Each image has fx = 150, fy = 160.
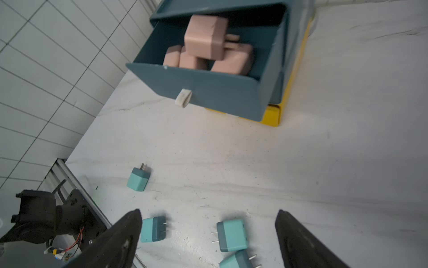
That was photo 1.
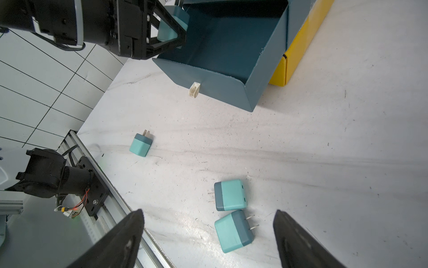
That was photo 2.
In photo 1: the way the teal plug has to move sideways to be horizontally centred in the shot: right.
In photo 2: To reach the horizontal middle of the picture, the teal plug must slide right.
